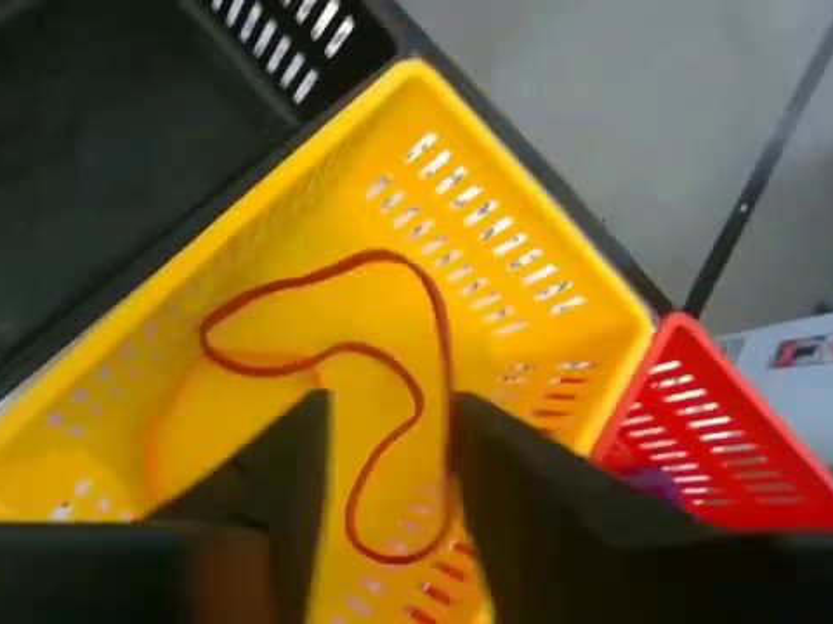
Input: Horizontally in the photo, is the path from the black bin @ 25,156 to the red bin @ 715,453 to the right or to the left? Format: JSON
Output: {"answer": "right"}
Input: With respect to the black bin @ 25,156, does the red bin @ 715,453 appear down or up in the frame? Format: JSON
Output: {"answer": "down"}
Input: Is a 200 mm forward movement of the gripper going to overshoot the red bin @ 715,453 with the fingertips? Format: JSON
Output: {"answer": true}
